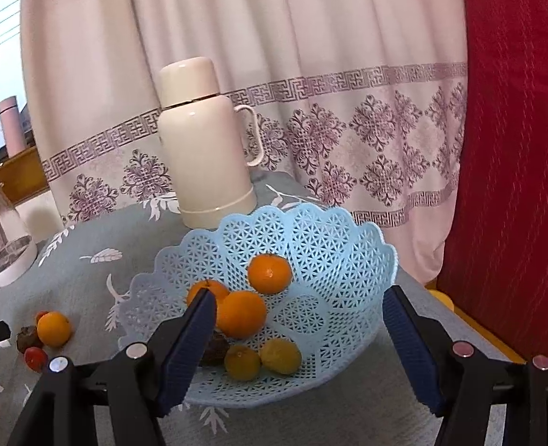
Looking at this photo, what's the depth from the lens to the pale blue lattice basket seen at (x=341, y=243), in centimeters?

25.9

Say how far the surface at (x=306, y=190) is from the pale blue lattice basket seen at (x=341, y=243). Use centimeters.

25.6

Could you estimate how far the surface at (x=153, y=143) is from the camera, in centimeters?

58.9

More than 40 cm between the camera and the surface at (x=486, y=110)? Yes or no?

Yes

